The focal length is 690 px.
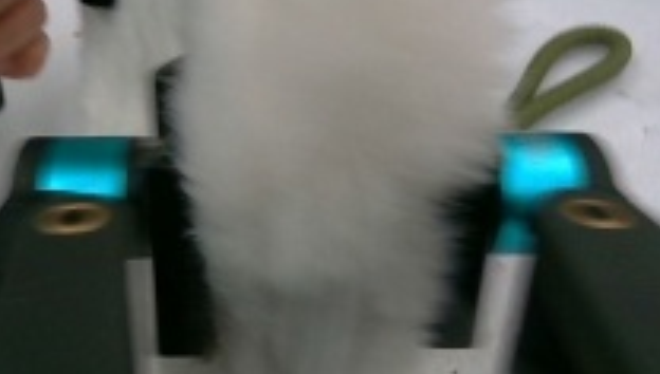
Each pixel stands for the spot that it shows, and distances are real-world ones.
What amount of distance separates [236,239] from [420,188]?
0.03m

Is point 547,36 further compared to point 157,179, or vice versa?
point 547,36

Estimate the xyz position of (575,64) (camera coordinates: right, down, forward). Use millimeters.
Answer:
(90, -46, 268)

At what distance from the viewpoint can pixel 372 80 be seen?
84mm

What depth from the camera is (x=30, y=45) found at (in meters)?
0.26

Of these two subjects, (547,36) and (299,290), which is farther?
(547,36)

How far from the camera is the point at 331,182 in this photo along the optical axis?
0.09 meters

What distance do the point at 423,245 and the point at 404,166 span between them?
0.037 ft

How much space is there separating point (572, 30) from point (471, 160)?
0.652 ft

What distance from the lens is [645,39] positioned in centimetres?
27.2

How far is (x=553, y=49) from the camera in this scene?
0.26m

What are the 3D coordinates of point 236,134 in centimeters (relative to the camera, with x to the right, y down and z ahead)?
(-1.2, -0.7, 8.6)

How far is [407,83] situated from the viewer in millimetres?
85

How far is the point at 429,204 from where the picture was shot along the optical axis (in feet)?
0.30

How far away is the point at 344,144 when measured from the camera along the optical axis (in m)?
0.09

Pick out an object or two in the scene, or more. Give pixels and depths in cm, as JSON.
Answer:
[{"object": "cushion", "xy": [315, 39], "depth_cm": 8.2}]

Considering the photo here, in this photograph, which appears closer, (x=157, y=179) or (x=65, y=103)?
(x=157, y=179)
